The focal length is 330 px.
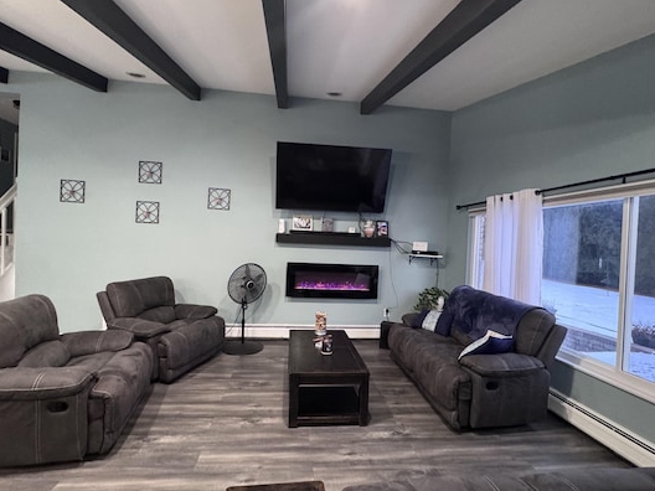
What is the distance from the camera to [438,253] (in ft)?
15.6

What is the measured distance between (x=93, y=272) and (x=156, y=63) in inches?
106

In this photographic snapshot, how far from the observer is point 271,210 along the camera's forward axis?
4497mm

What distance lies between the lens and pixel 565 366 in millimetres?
2903

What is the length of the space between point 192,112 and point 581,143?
4251mm

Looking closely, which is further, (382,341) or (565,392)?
(382,341)

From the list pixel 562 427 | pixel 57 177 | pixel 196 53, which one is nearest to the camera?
pixel 562 427

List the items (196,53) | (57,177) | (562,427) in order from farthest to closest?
(57,177) > (196,53) > (562,427)

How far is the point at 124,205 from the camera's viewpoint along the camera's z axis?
13.8 ft

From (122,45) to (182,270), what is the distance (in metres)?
2.56

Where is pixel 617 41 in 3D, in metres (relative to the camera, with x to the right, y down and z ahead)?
(2.17, -1.53, 2.52)

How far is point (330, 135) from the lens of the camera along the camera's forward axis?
4.55m

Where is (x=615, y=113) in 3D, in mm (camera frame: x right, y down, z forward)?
(2199, -1008, 2561)

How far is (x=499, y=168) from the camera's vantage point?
3799 mm

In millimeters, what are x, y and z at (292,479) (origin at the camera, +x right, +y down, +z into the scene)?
(-213, 1395, 1968)

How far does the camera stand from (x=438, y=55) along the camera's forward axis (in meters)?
2.74

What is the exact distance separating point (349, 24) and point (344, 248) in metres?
2.69

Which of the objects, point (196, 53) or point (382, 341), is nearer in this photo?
point (196, 53)

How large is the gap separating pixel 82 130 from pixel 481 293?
508 cm

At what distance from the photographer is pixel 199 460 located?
82.5 inches

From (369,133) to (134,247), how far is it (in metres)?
3.48

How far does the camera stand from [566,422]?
2.78m
